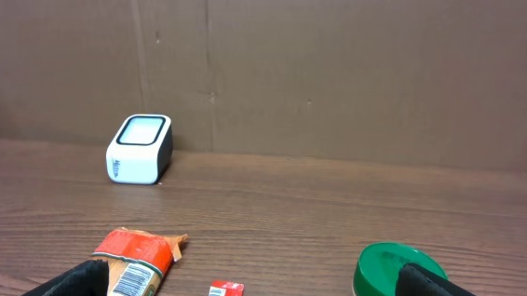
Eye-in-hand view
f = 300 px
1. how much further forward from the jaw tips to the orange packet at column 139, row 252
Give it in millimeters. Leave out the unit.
181
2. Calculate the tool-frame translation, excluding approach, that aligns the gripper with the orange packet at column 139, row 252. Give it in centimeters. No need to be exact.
left 12 and down 15
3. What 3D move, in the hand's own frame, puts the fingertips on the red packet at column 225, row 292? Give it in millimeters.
left 29, down 170 and forward 151
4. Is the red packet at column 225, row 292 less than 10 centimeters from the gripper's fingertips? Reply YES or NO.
NO
